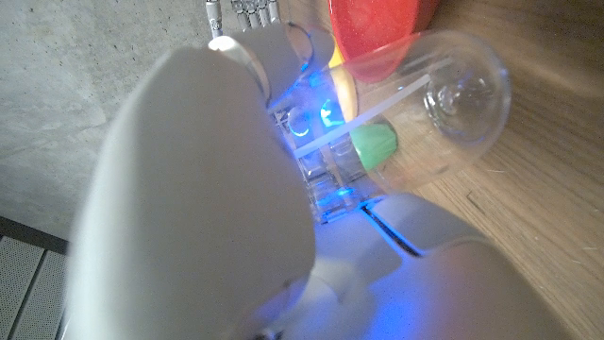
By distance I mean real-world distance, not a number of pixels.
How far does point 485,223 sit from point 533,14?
16.6 centimetres

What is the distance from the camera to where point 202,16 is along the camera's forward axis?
2.585 feet

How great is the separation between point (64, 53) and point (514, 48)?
1170 mm

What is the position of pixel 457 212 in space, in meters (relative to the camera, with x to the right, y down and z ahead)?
(0.188, 0.041, 0.248)

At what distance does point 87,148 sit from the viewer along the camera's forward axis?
0.96 meters

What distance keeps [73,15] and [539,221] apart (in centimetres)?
117.2

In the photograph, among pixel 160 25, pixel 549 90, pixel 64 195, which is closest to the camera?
pixel 549 90

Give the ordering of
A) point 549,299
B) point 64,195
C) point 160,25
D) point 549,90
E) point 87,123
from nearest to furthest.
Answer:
point 549,90 → point 549,299 → point 160,25 → point 87,123 → point 64,195

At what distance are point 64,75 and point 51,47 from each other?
8.4 cm

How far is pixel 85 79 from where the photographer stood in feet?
2.62

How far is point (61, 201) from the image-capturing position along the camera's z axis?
1111mm

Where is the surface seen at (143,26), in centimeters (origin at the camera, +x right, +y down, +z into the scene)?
(-54.9, -48.7, 75.7)

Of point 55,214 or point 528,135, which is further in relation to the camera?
point 55,214

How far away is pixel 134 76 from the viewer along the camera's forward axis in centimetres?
83.9

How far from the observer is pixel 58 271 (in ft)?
3.97

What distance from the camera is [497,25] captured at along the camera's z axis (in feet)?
0.50

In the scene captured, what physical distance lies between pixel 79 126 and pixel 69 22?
1.240 ft

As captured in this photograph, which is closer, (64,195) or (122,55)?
(122,55)

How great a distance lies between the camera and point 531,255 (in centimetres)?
18.2

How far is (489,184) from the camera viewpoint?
19.9 cm

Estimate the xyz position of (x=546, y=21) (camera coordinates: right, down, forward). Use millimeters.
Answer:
(152, -86, 130)

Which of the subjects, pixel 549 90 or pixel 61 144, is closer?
pixel 549 90

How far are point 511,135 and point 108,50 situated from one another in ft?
3.66
